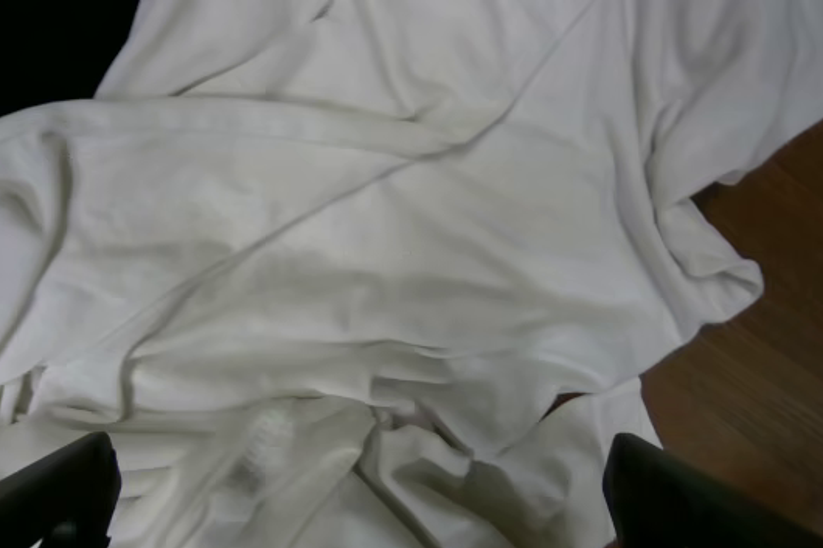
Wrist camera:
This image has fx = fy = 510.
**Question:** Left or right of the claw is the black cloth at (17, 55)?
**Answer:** left

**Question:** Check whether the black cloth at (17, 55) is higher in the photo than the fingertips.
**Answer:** yes

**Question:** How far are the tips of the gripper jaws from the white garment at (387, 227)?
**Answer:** about 12.2 cm

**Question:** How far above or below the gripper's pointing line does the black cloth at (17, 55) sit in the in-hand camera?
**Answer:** up 6.7 cm

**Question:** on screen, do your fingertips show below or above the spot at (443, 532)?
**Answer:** above

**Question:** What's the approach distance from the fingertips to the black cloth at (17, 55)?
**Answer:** about 11.3 cm

